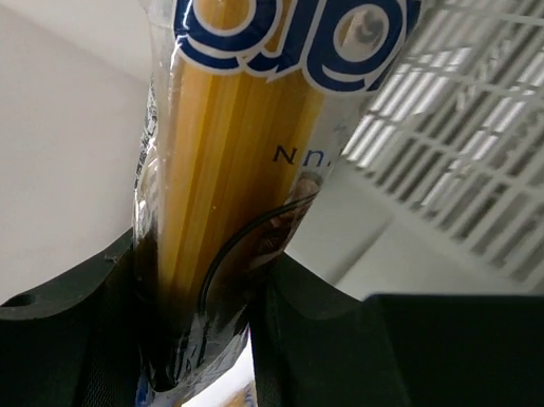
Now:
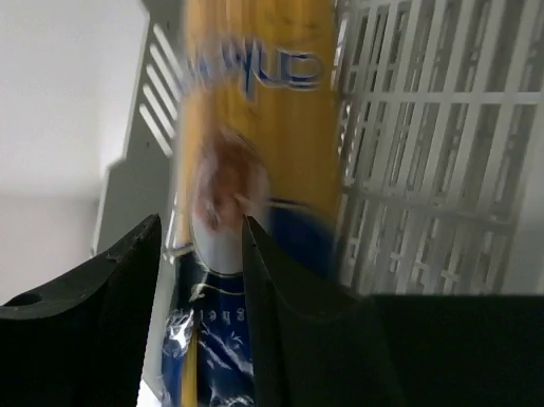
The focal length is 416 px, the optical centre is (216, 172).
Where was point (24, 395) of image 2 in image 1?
on the gripper
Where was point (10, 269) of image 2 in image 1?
[87, 132]
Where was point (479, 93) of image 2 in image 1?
out of view
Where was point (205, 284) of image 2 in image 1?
moved
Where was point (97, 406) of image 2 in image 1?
on the gripper
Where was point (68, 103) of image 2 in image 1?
out of view
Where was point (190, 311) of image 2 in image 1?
moved
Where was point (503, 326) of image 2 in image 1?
on the gripper
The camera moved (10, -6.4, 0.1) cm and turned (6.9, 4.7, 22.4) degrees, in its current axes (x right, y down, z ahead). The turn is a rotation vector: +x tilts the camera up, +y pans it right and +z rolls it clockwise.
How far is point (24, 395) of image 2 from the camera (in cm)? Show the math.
Match in image 1: it moves with the camera, so can't triangulate
Depth by eye ~ 5.4 cm
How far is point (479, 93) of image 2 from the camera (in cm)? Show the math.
Match in image 1: out of view, so can't triangulate
Depth by eye ~ 13.4 cm
